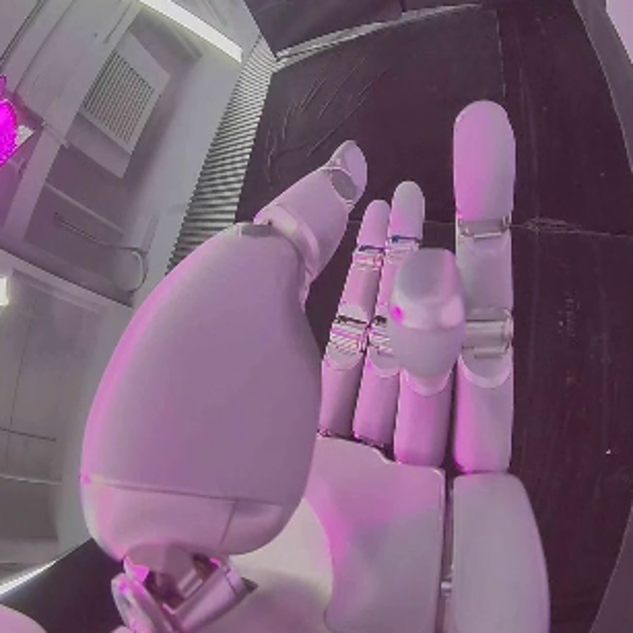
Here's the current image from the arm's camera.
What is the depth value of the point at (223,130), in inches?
48.7 in from the camera.
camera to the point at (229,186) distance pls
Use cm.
Maybe 109.5 cm.
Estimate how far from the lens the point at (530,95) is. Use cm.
The point at (530,95) sits about 59.5 cm away.
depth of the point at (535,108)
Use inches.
The depth is 23.2 in.
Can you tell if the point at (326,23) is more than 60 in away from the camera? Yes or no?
No
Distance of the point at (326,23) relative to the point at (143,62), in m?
Best guess: 1.292 m.
